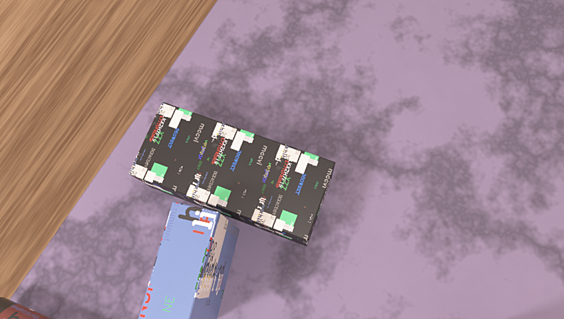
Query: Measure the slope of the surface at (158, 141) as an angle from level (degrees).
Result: about 0°
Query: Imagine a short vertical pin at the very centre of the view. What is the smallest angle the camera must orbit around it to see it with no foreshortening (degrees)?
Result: about 75°
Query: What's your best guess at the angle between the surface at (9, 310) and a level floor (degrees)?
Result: about 60°
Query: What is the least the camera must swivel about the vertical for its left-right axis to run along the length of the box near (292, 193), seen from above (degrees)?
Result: about 21°
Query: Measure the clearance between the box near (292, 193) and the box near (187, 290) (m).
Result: about 0.007 metres
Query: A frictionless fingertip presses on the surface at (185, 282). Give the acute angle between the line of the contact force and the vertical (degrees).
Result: about 0°
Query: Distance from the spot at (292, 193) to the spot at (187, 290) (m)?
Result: about 0.105 metres
